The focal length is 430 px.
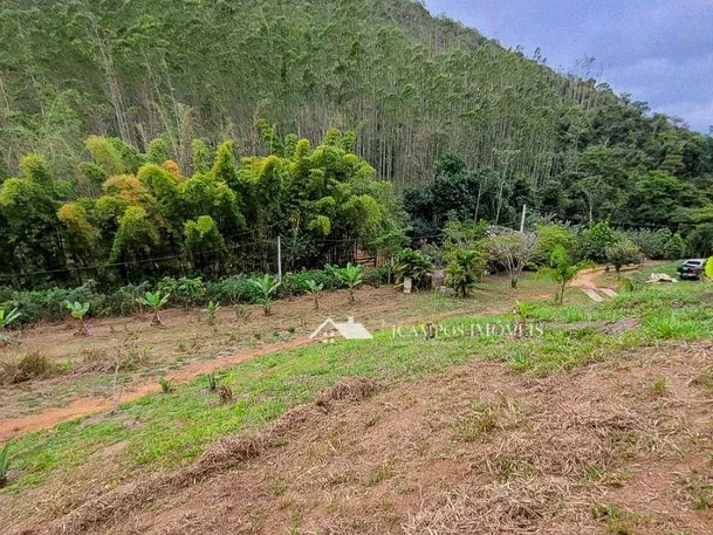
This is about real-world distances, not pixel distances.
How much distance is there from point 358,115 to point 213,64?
22.8 ft

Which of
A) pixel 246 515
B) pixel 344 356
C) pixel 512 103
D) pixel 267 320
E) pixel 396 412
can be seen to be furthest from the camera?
pixel 512 103

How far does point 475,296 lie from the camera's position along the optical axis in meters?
14.1

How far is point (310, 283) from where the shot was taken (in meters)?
13.1

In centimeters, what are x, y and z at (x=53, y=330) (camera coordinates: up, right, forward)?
(-164, -737, 1131)

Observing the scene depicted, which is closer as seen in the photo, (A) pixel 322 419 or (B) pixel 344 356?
(A) pixel 322 419

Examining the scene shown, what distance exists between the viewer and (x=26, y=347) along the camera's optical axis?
9.95 metres

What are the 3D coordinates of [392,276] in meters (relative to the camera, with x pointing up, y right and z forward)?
(-0.42, 1.45, 15.89)

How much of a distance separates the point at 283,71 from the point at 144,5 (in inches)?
266

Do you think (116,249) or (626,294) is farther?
(116,249)

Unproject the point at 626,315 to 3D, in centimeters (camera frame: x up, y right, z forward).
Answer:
(-68, 376, 563)

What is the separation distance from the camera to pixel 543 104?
2853 centimetres

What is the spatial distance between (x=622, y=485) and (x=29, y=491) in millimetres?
4610

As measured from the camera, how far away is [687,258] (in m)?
22.3

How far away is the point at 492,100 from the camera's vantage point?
2662cm

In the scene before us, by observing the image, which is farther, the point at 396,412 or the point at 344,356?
the point at 344,356

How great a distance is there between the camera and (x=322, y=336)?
388 inches

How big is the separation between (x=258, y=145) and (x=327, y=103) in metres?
4.37

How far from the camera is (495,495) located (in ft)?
6.97

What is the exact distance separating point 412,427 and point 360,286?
1245 cm

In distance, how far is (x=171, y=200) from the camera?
1300cm

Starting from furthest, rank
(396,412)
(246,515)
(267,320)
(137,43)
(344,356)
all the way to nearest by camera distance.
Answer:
(137,43), (267,320), (344,356), (396,412), (246,515)

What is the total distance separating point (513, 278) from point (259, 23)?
15.1 meters
